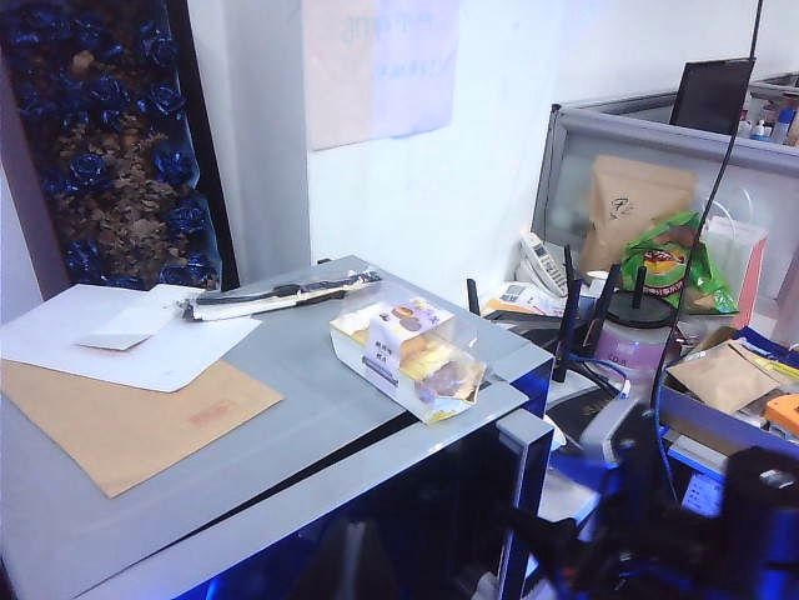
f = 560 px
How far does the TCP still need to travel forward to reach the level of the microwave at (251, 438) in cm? 25.6 cm
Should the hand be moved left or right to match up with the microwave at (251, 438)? Left
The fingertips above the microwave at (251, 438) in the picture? No
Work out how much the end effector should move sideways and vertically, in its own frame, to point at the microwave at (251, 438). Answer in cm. Left: 11.2 cm / down: 21.6 cm
